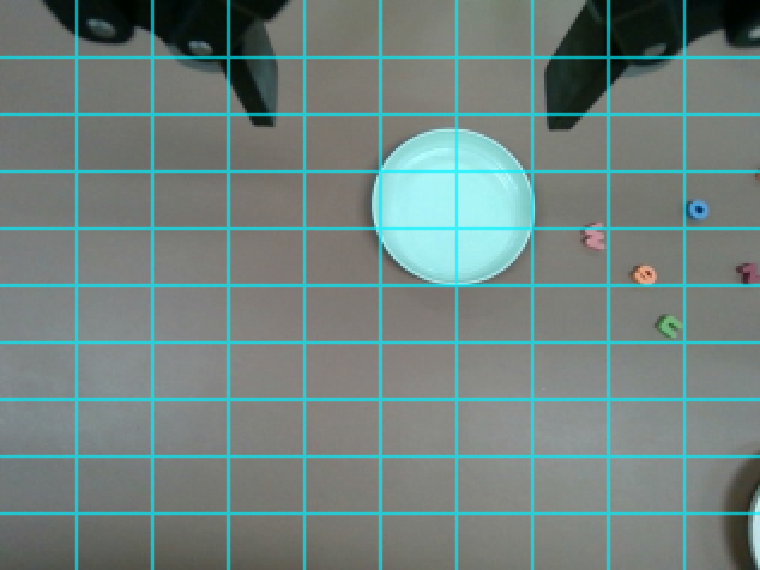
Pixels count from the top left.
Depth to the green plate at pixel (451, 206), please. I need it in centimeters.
approx. 58.0 centimetres

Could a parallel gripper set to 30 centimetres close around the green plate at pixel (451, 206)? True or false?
true

